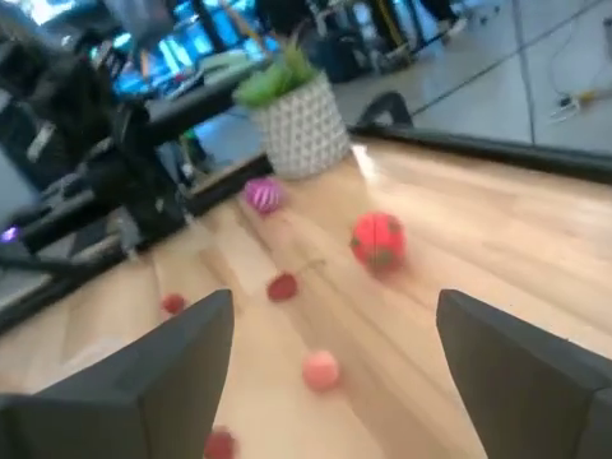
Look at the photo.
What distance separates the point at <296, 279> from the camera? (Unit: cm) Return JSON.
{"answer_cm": 42}
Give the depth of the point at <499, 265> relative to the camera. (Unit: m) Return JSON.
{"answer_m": 0.32}
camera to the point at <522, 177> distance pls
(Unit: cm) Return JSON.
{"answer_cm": 40}
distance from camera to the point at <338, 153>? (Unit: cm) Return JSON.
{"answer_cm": 64}
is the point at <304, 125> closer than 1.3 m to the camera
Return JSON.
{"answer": true}
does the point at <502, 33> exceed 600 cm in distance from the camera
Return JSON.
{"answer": false}
